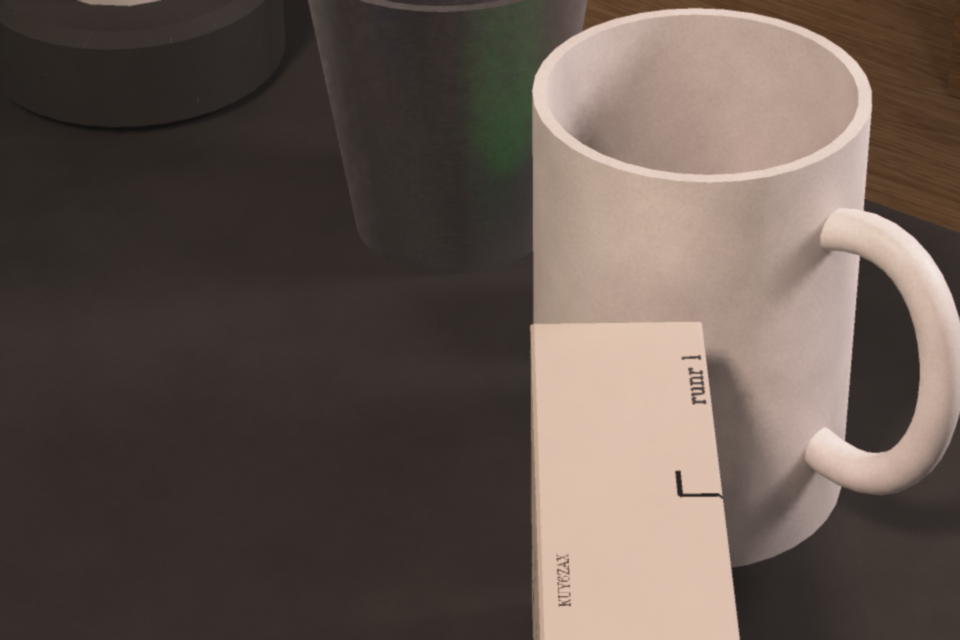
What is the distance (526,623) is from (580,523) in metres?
0.104

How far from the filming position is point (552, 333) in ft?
1.926

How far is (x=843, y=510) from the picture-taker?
0.665 meters

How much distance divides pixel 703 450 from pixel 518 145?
193mm

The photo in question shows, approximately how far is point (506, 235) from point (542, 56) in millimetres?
60

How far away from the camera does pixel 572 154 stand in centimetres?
59.6

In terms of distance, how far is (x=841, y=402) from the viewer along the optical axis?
0.646m

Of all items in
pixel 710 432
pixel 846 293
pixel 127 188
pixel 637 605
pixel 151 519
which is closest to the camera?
pixel 637 605

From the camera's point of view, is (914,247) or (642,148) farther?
(642,148)

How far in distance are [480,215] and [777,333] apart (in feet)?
0.487

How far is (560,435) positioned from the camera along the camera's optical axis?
1.829ft

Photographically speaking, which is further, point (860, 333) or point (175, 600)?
point (860, 333)

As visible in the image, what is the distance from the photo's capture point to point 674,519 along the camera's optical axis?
53.5 cm

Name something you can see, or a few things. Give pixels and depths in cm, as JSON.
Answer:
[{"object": "mug", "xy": [737, 245], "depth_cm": 59.3}]

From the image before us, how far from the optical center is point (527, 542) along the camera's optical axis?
65.7 cm

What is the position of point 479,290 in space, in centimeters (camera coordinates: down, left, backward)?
(-0.8, 0.0, -74.6)

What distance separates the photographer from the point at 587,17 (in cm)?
272.9

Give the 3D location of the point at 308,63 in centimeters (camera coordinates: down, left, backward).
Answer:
(-8.2, 5.5, -85.0)
